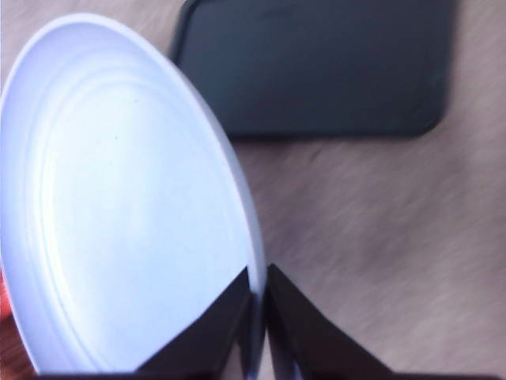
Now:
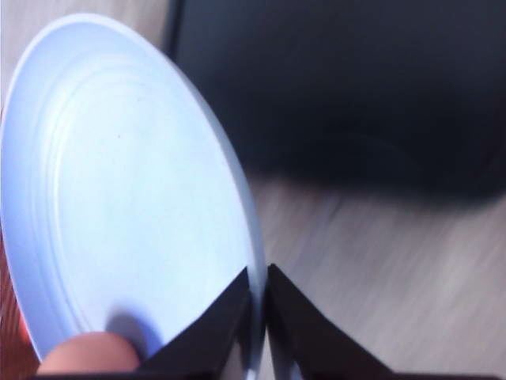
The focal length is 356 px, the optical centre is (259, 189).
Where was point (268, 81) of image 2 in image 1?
[271, 58]
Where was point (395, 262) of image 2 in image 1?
[372, 175]
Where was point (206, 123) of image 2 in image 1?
moved
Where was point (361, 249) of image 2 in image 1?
[345, 171]
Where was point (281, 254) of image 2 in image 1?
[278, 188]
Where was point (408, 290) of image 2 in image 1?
[382, 194]
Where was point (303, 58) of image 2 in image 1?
[300, 39]
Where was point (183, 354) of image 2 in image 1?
on the gripper
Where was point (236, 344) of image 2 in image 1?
on the gripper
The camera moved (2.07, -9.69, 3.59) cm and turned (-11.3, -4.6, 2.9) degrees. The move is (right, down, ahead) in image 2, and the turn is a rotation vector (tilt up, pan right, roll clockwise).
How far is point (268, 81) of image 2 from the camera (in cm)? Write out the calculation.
Match in image 1: (271, 58)
Lens distortion: small
With the camera's turn undone = (271, 58) rotated by (11.3, 4.6, -2.9) degrees = (293, -31)
Shift in y = -31 - 81 = -112 px
Pixels from centre = -31 - 189 = -220 px
Depth = (focal length * move down - pixels from centre * move ahead) / shift = (356 * (-9.69) - (-220) * 3.59) / (-112) = (-3449.64 - (-789.8)) / (-112) = -2659.84 / (-112) = 23.7 cm
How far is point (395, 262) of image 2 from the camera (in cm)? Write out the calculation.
Match in image 1: (372, 175)
Lens distortion: small
With the camera's turn undone = (372, 175) rotated by (11.3, 4.6, -2.9) degrees = (406, 95)
Shift in y = 95 - 262 = -167 px
Pixels from centre = 95 - 189 = -94 px
Depth = (focal length * move down - pixels from centre * move ahead) / shift = (356 * (-9.69) - (-94) * 3.59) / (-167) = (-3449.64 - (-337.46)) / (-167) = -3112.18 / (-167) = 18.6 cm
